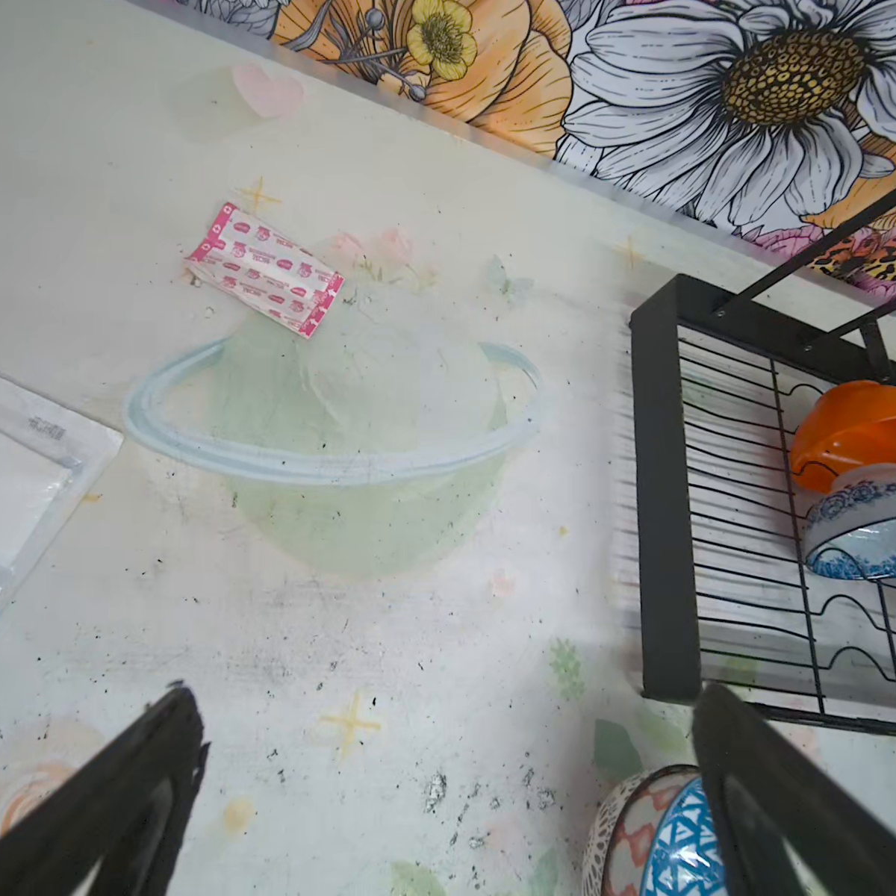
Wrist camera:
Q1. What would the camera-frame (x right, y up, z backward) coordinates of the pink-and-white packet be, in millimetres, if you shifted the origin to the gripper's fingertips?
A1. (-134, 160, -241)

